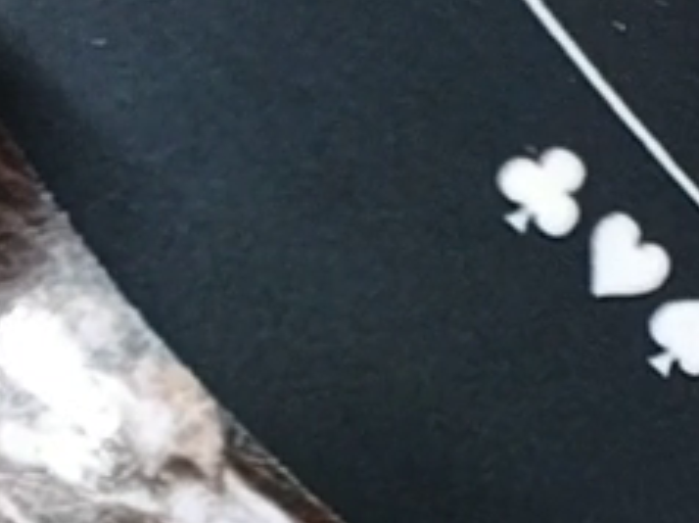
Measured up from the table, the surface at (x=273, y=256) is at zero millimetres.
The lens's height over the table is one hundred two millimetres.
